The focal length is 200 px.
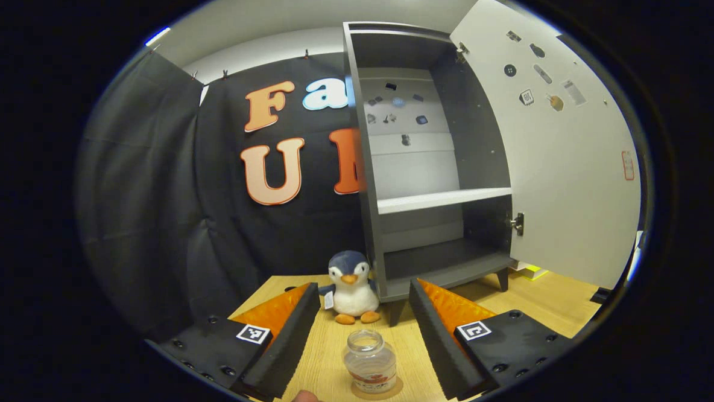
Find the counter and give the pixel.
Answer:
[547, 298]

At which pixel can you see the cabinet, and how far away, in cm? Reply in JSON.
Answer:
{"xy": [424, 158], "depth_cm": 62.4}

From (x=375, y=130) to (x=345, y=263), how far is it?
1.621 ft

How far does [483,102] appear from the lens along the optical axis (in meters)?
0.39

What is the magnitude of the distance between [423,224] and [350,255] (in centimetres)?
30.3

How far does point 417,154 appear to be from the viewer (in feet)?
2.04

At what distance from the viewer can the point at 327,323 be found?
41.7 cm

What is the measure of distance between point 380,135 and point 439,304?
61.7 cm

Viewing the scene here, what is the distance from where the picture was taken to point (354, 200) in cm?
77.5

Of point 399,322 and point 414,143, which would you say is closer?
point 399,322

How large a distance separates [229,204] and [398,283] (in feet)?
2.68

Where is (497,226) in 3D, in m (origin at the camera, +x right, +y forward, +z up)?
(0.384, 0.425, -0.082)

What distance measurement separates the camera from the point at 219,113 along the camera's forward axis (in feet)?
2.46

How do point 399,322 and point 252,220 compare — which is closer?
point 399,322

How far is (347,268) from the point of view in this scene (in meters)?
0.41

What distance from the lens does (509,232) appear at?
0.37m

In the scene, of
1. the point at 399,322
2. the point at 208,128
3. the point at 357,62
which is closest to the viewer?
the point at 399,322

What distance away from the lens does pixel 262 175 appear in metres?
0.77

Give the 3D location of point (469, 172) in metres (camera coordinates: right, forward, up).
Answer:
(0.375, 0.559, 0.105)
